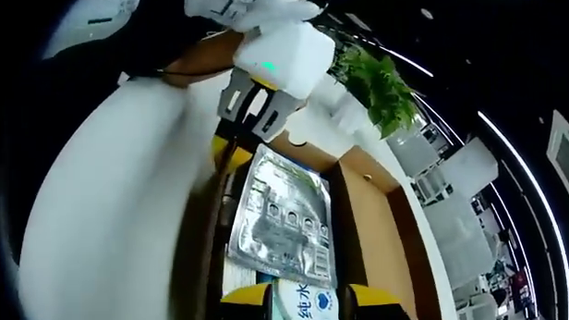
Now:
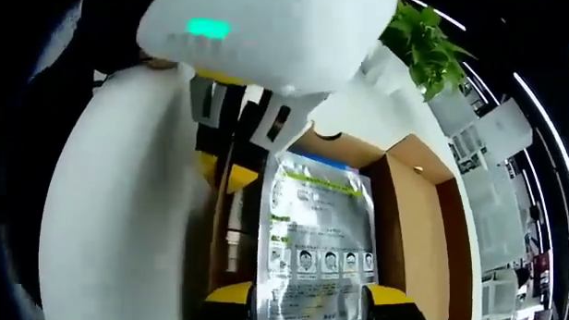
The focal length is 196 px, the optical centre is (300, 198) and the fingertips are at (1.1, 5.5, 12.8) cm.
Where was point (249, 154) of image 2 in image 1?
[248, 142]
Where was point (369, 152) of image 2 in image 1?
[327, 159]
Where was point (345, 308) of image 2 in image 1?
[304, 258]
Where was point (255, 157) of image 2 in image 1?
[251, 144]
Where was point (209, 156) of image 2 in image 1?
[222, 140]
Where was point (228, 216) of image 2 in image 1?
[226, 186]
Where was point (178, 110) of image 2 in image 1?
[187, 116]
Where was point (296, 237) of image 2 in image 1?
[268, 194]
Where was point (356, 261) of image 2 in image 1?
[313, 226]
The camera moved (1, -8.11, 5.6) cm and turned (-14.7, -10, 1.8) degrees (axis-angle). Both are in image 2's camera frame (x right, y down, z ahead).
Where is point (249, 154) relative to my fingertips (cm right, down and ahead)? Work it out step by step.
In image 1: (248, 142)
Lens distortion: small
Corrected for the turn = (248, 142) rotated by (14.7, 10, -1.8) degrees = (277, 86)
Disparity in y = 86 - 154 = -68 px
Pixels from centre = 86 - 198 = -112 px
Depth = (focal length · move down - pixels from centre · move ahead) / disparity = (196 · (-8.11) - (-112) · 5.6) / (-68) = (-1589.56 - (-627.2)) / (-68) = -962.36 / (-68) = 14.2 cm
Right of the camera ≈ -3.8 cm
Down from the camera ≈ -3.3 cm
Offset = (right, down, depth) - fingertips = (-3.8, -3.3, 14.2) - (1.1, 5.5, 12.8) = (-4.9, -8.8, 1.4) cm
Would the fingertips close on that exact spot? no
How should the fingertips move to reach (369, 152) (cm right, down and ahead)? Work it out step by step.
In image 1: (327, 159)
Lens distortion: small
Corrected for the turn = (327, 159) rotated by (14.7, 10, -1.8) degrees = (365, 98)
Disparity in y = 98 - 152 = -54 px
Pixels from centre = 98 - 198 = -100 px
Depth = (focal length · move down - pixels from centre · move ahead) / disparity = (196 · (-8.11) - (-100) · 5.6) / (-54) = (-1589.56 - (-560)) / (-54) = -1029.56 / (-54) = 19.1 cm
Right of the camera ≈ 7.3 cm
Down from the camera ≈ -4.9 cm
Offset = (right, down, depth) - fingertips = (7.3, -4.9, 19.1) - (1.1, 5.5, 12.8) = (6.2, -10.4, 6.3) cm
Would the fingertips close on that exact spot? no
